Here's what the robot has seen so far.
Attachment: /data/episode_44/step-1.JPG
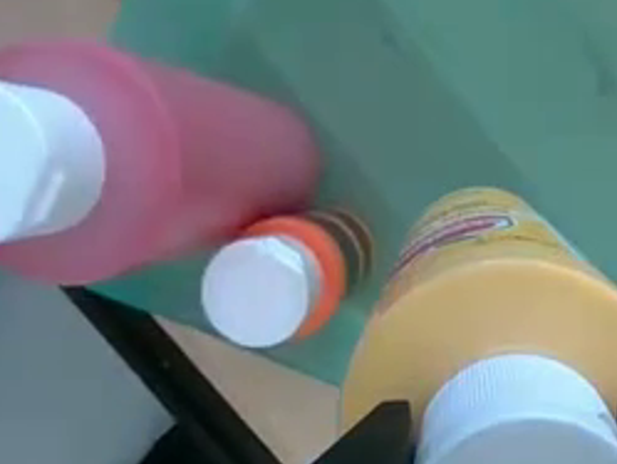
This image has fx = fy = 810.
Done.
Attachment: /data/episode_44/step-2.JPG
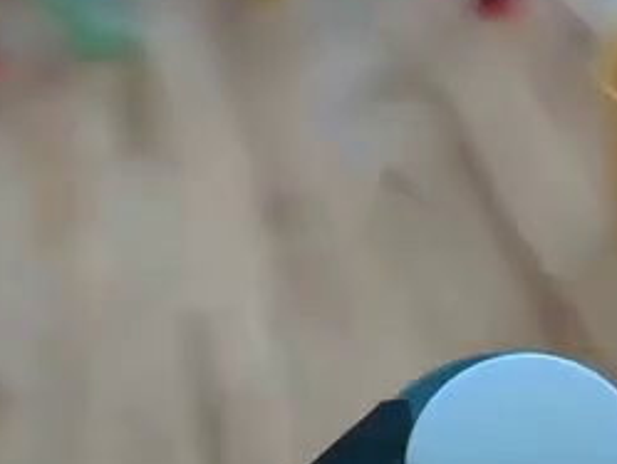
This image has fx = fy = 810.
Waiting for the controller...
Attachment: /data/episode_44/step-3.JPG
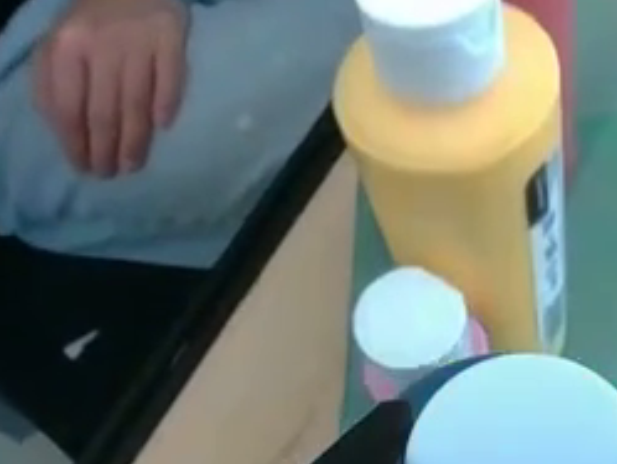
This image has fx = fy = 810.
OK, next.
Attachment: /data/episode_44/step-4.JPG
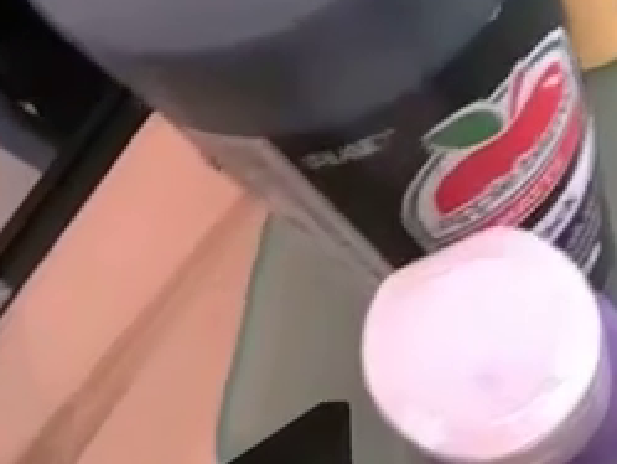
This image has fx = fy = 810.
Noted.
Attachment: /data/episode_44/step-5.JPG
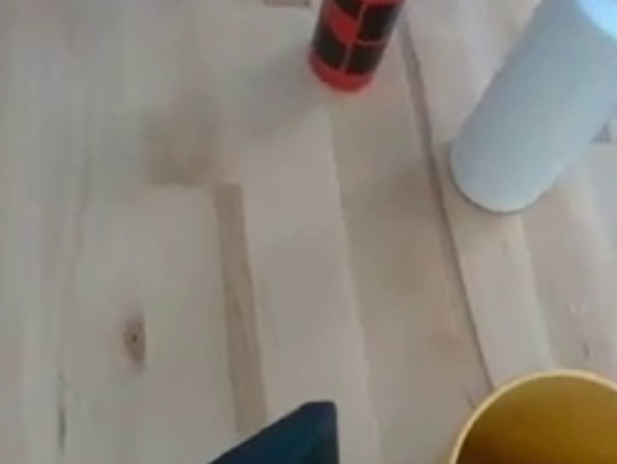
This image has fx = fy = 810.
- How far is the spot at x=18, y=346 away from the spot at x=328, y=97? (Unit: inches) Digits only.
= 6.9
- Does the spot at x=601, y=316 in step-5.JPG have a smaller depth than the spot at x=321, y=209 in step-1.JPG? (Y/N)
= N
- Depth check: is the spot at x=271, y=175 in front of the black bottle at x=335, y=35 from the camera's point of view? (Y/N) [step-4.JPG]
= N
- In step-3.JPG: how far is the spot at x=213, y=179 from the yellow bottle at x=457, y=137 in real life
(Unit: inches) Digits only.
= 14.9
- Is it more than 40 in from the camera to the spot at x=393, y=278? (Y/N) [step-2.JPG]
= N
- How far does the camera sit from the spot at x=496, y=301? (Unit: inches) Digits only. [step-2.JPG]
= 15.0
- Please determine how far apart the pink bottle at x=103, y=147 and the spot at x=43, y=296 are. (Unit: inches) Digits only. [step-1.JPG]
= 11.9
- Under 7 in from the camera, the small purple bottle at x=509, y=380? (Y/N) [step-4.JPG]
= Y
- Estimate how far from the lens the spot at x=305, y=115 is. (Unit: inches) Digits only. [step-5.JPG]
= 15.4
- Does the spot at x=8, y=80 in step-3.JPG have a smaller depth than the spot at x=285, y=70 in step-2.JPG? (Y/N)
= N
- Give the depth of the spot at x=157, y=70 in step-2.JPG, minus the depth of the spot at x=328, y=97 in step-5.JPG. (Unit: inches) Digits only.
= 7.0
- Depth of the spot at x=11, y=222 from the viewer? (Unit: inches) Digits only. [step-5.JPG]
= 13.6
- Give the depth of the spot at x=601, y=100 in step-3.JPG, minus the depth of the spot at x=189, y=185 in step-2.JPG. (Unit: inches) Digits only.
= -6.5
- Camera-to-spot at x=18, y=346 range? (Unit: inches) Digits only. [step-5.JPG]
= 12.8
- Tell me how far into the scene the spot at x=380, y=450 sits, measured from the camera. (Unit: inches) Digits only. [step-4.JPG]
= 7.4
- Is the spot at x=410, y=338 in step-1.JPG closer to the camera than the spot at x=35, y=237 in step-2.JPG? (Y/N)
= Y
